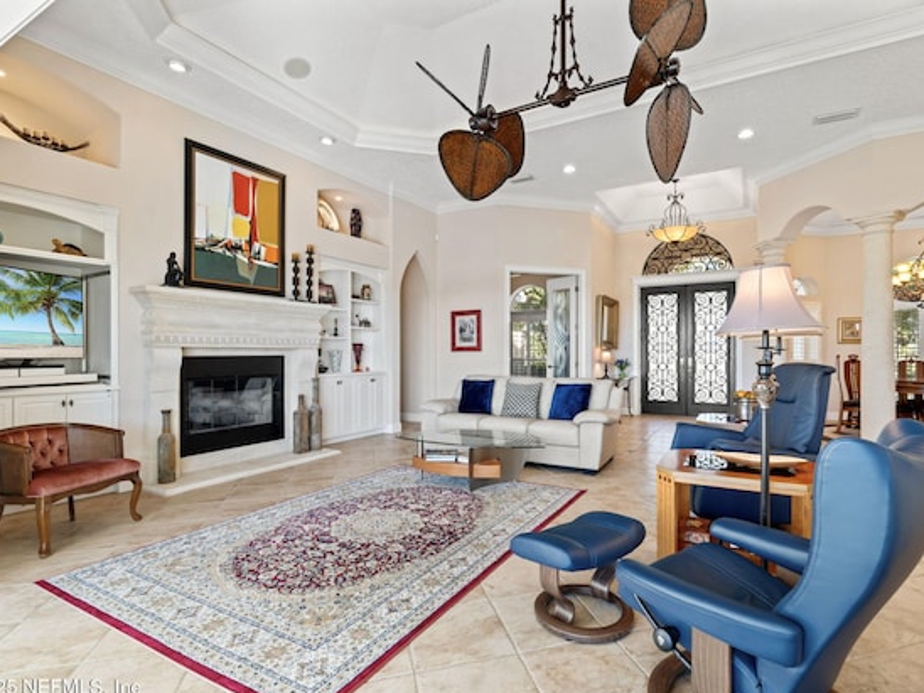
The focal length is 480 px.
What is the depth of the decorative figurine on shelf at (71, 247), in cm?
380.6
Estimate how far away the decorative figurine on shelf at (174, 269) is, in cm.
418.0
